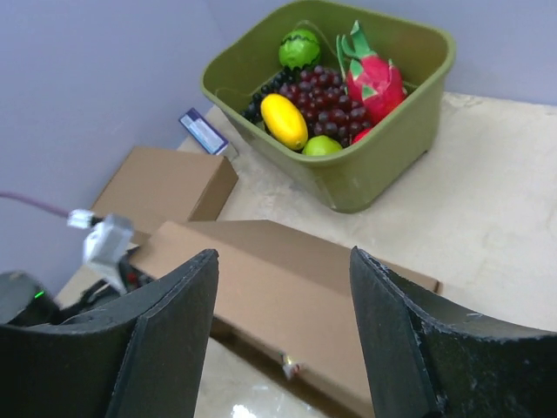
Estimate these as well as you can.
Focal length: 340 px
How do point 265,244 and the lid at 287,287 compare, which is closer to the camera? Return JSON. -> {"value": "lid at 287,287"}
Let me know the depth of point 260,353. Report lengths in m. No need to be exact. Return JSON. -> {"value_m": 0.48}
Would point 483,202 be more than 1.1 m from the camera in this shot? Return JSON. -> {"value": false}
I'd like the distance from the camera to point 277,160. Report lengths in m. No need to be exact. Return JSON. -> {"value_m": 0.56}
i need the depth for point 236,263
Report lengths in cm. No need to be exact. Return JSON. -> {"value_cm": 31}
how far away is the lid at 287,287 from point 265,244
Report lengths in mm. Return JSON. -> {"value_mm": 100}
